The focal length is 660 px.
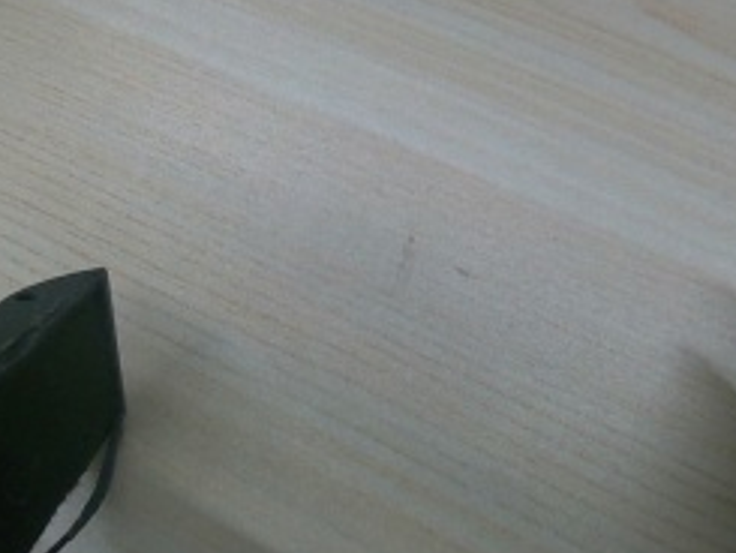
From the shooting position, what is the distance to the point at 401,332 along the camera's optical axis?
4.11 inches

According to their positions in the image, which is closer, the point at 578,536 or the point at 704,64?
the point at 578,536

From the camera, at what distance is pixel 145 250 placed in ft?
0.364

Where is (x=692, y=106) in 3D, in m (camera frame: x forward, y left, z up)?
(0.121, -0.061, 0.032)

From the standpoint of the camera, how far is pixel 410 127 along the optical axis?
120 millimetres

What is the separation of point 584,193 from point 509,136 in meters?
0.017

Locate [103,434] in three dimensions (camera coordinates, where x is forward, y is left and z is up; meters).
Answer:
(0.083, 0.033, -0.020)

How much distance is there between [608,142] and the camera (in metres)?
0.118

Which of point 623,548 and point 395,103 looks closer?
point 623,548

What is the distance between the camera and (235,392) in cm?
10.1

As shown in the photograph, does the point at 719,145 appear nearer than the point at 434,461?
No

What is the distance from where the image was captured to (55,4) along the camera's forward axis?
134mm

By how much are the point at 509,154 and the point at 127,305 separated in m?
0.071

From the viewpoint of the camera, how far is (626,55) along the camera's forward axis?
0.414ft

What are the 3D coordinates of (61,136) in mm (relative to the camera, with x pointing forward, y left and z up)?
(121, 57, 26)

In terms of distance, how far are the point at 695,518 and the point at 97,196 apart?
0.355ft

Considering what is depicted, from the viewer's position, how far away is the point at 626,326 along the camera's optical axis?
0.104 m

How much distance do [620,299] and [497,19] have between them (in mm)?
63

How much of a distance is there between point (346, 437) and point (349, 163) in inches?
1.89

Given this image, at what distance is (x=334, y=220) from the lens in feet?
0.369

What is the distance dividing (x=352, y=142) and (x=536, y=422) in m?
0.058
